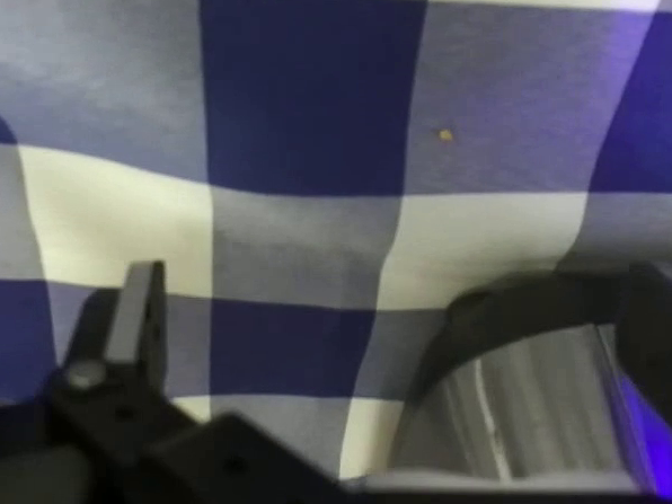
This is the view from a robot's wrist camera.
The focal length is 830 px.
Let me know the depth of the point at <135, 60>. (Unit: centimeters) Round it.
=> 14 centimeters
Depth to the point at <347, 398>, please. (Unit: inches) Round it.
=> 9 inches
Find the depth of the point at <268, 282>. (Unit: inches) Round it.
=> 7 inches
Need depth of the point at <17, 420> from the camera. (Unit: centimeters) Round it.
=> 11 centimeters
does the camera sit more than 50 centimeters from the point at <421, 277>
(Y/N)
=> N
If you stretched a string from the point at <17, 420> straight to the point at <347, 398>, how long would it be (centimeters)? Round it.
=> 12 centimeters
